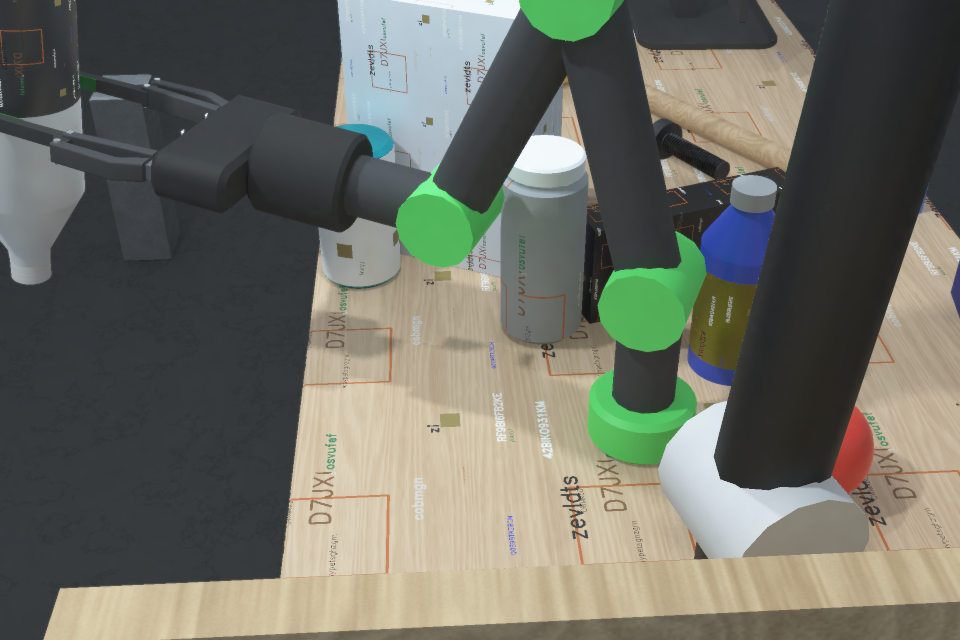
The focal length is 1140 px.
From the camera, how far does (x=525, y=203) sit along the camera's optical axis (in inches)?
31.81

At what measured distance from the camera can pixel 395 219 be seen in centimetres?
77.2

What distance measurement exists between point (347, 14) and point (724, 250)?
1.132 ft

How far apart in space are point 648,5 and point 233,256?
3.643 ft

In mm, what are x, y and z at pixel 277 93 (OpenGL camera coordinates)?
(-520, 582, -2932)

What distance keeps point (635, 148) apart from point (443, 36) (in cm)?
25.8

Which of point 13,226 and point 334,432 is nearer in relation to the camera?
point 334,432

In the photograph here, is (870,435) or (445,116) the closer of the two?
(870,435)

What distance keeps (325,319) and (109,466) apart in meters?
0.998

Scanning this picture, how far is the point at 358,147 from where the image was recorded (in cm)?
77.4

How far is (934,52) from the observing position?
37.1cm

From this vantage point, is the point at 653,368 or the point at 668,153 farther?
the point at 668,153

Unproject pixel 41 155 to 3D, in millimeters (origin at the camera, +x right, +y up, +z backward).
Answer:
(-316, 119, -823)

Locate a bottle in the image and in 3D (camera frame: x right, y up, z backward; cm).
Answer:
(730, 278), at (17.3, 2.9, -78.7)

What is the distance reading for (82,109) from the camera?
2860 mm

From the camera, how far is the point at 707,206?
88.4 centimetres

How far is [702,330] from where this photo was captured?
2.712 ft

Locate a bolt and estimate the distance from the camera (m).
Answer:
(687, 150), 1.098 m

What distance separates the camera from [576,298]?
0.865 meters
